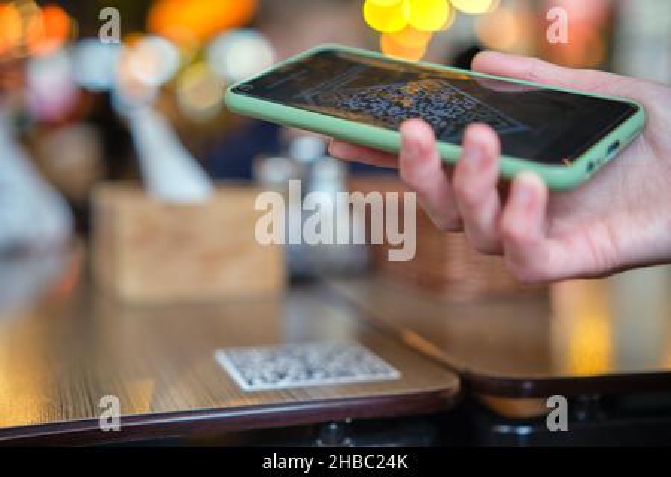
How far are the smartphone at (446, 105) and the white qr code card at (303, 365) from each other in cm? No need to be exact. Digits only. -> 13
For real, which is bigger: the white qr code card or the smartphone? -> smartphone
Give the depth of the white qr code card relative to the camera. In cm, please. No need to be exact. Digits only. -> 52
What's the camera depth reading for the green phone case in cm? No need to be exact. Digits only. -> 43
